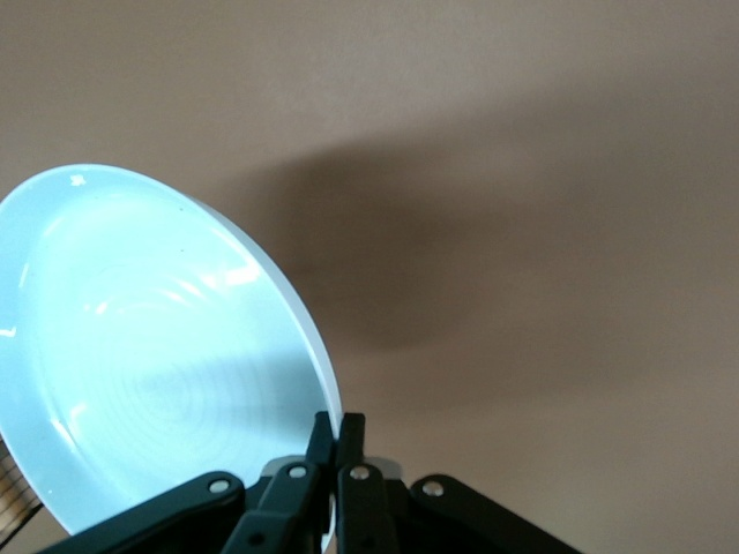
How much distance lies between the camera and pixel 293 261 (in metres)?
0.430

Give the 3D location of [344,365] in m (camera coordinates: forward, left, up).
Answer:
(0.467, 0.029, -0.090)

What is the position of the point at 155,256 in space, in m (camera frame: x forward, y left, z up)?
(0.167, 0.081, 0.008)

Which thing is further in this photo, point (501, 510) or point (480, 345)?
point (480, 345)

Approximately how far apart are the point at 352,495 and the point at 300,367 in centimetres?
6.2

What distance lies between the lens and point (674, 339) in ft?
1.360

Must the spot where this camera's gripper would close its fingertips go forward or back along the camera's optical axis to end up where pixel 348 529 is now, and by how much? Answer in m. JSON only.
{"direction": "back", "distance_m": 0.073}

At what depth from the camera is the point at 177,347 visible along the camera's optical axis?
0.179 m

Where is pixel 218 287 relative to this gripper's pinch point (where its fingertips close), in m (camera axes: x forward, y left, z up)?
(0.000, 0.046, 0.056)

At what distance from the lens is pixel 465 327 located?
0.435m

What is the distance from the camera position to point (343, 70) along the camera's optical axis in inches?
14.22

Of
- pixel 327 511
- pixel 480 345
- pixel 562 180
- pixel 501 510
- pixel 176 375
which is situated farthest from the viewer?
pixel 480 345

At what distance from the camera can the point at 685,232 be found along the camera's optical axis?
378mm

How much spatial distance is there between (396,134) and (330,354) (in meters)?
0.228

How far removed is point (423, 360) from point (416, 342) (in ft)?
0.073

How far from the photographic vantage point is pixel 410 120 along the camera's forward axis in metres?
0.369

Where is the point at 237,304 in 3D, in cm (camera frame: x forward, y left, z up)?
(16.4, 5.0, -0.9)

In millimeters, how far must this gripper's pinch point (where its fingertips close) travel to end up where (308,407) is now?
17

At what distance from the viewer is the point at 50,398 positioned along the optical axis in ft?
0.657

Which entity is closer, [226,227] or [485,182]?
[226,227]

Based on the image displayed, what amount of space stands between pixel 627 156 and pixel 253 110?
313mm

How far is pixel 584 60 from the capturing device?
13.34 inches

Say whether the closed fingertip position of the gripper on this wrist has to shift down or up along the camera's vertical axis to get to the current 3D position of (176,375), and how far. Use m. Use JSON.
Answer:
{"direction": "up", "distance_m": 0.020}

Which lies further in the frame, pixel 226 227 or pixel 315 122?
pixel 315 122

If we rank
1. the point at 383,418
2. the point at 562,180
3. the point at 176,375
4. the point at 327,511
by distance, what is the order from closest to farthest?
the point at 327,511 → the point at 176,375 → the point at 562,180 → the point at 383,418

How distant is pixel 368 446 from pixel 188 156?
0.356m

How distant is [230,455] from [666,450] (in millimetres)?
471
